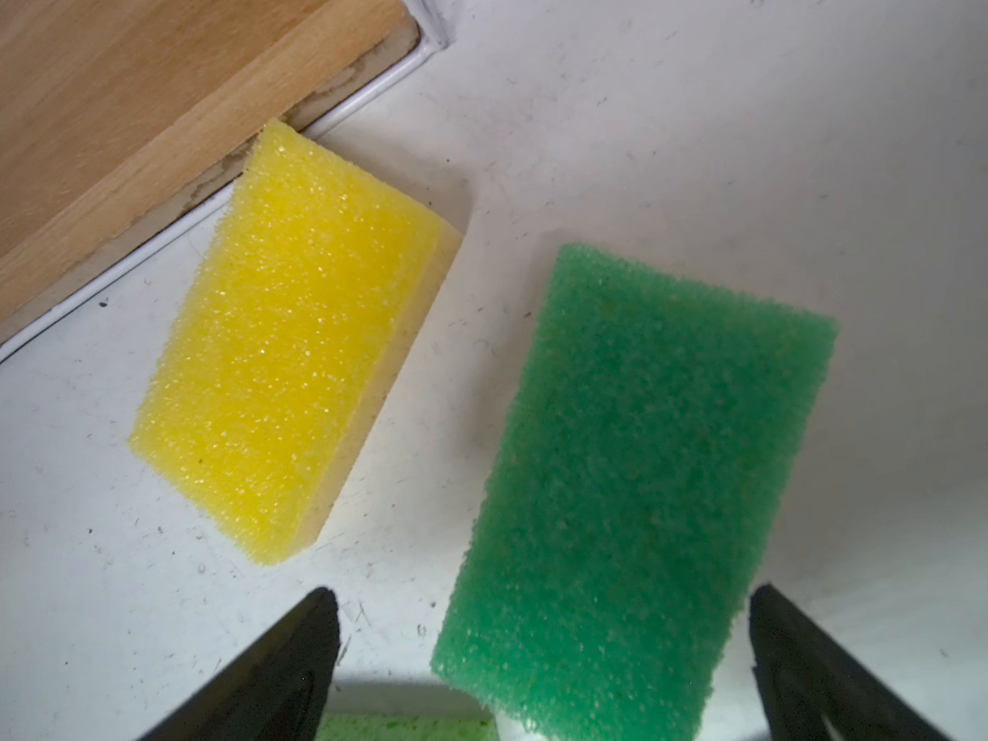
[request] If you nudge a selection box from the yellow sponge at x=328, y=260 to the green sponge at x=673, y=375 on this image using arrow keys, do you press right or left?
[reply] Right
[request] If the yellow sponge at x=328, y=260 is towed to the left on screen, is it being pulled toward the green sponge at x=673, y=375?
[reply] No
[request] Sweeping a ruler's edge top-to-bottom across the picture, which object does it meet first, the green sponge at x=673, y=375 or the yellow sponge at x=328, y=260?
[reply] The yellow sponge
